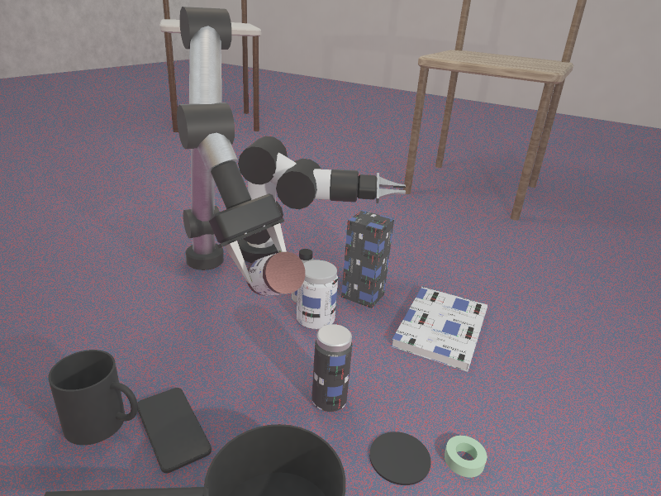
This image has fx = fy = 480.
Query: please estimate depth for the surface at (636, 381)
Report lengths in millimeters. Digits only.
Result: 922
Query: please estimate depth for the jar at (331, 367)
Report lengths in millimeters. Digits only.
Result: 756
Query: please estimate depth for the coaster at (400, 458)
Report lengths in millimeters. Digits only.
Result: 730
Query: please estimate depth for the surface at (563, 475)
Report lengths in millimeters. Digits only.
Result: 725
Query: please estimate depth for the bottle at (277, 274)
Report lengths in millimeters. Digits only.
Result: 736
